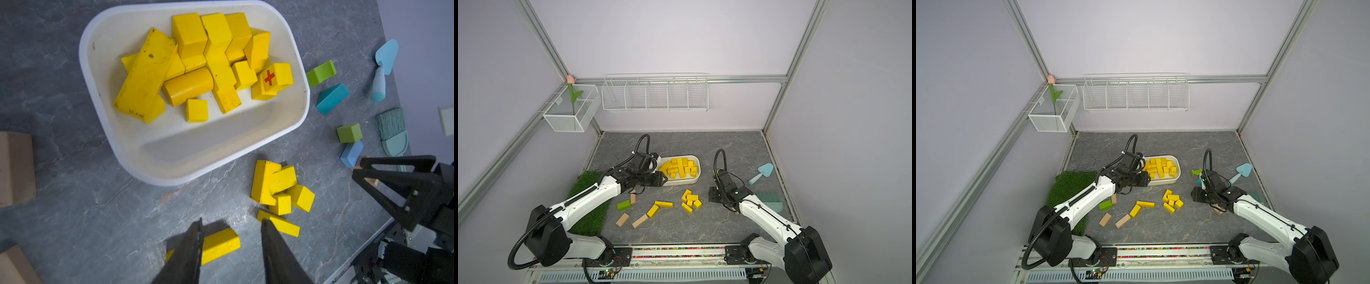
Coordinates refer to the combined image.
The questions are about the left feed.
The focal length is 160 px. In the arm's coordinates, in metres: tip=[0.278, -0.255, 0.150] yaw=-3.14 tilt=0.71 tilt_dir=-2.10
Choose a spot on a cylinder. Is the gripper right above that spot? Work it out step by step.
Cylinder: pixel (187, 85)
Spot straight below the gripper: (189, 191)
Offset right in the image ~ -0.012 m
Offset up in the image ~ 0.125 m
Image right, in the arm's axes = (cos(yaw), sin(yaw)) = (cos(-3.14), sin(-3.14)) = (-1.000, -0.002)
Image up, in the arm's axes = (-sin(yaw), cos(yaw)) = (0.002, -1.000)
Move = offset right * image right + offset up * image up = -0.012 * (-1.000, -0.002) + 0.125 * (0.002, -1.000) = (0.012, -0.125) m
New position = tip + move = (0.278, -0.255) + (0.012, -0.125) = (0.290, -0.380) m
Distance to move = sqrt(0.012**2 + (-0.125)**2) = 0.126 m
Lined up (within 0.02 m)? 0.126 >= 0.02, so no
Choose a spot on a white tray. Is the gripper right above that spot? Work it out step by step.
White tray: pixel (172, 152)
Spot straight below the gripper: (189, 191)
Offset right in the image ~ -0.025 m
Offset up in the image ~ 0.049 m
Image right, in the arm's axes = (cos(yaw), sin(yaw)) = (cos(-3.14), sin(-3.14)) = (-1.000, -0.002)
Image up, in the arm's axes = (-sin(yaw), cos(yaw)) = (0.002, -1.000)
Move = offset right * image right + offset up * image up = -0.025 * (-1.000, -0.002) + 0.049 * (0.002, -1.000) = (0.025, -0.049) m
New position = tip + move = (0.278, -0.255) + (0.025, -0.049) = (0.303, -0.304) m
Distance to move = sqrt(0.025**2 + (-0.049)**2) = 0.055 m
Lined up (within 0.02 m)? 0.055 >= 0.02, so no
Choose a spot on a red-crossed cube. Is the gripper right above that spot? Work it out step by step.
Red-crossed cube: pixel (277, 76)
Spot straight below the gripper: (189, 191)
Offset right in the image ~ 0.101 m
Offset up in the image ~ 0.145 m
Image right, in the arm's axes = (cos(yaw), sin(yaw)) = (cos(-3.14), sin(-3.14)) = (-1.000, -0.002)
Image up, in the arm's axes = (-sin(yaw), cos(yaw)) = (0.002, -1.000)
Move = offset right * image right + offset up * image up = 0.101 * (-1.000, -0.002) + 0.145 * (0.002, -1.000) = (-0.101, -0.145) m
New position = tip + move = (0.278, -0.255) + (-0.101, -0.145) = (0.177, -0.400) m
Distance to move = sqrt((-0.101)**2 + (-0.145)**2) = 0.177 m
Lined up (within 0.02 m)? 0.177 >= 0.02, so no
